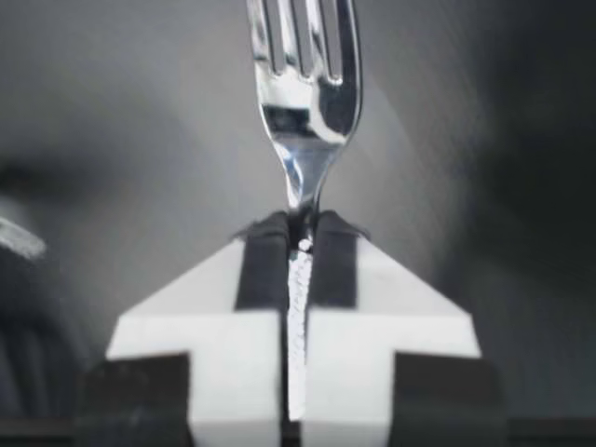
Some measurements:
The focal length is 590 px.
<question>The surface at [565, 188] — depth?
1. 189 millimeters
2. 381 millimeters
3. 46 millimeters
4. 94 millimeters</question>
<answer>1. 189 millimeters</answer>
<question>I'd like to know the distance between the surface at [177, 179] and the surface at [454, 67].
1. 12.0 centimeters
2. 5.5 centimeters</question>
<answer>1. 12.0 centimeters</answer>
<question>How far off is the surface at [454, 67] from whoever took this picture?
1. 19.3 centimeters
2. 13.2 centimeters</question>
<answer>1. 19.3 centimeters</answer>
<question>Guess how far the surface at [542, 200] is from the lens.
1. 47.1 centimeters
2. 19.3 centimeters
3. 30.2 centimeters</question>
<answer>2. 19.3 centimeters</answer>
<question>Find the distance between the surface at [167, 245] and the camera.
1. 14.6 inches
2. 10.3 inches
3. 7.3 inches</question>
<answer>2. 10.3 inches</answer>
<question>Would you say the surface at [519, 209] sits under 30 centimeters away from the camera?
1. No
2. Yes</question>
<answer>2. Yes</answer>
